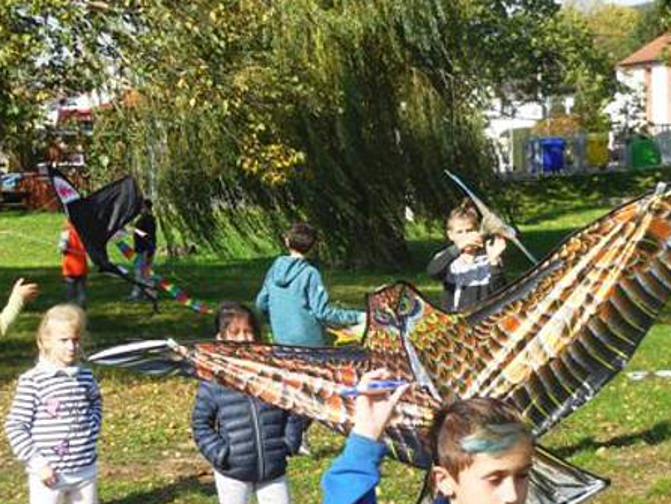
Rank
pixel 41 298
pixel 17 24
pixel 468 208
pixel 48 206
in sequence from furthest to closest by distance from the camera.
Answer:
1. pixel 48 206
2. pixel 41 298
3. pixel 17 24
4. pixel 468 208

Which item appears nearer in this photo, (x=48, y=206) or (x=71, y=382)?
(x=71, y=382)

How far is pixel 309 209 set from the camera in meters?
26.8

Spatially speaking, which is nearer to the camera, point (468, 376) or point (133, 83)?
point (468, 376)

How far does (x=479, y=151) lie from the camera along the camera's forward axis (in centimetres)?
2781

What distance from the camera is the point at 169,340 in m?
7.46

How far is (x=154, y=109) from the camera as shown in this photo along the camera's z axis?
21991mm

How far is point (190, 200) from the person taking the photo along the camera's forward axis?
2520 centimetres

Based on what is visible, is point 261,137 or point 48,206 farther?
point 48,206

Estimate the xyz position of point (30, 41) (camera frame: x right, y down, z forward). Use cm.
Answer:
(-318, -220, 1567)

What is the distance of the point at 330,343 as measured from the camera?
1219 cm

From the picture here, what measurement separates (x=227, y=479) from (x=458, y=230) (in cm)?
372

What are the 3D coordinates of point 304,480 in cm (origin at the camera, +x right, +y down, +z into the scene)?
(-23, 171, 1119)

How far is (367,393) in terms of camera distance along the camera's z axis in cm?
358

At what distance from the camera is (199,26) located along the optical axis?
17171 mm

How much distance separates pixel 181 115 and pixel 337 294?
396 centimetres

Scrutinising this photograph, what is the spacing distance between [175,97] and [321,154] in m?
9.04

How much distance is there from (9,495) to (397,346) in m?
4.86

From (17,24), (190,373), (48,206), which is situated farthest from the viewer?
(48,206)

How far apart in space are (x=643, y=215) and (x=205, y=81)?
32.4ft

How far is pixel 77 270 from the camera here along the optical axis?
21.0 metres

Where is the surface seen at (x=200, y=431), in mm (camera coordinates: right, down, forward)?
(-699, 929, 7781)

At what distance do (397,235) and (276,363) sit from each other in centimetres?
2121
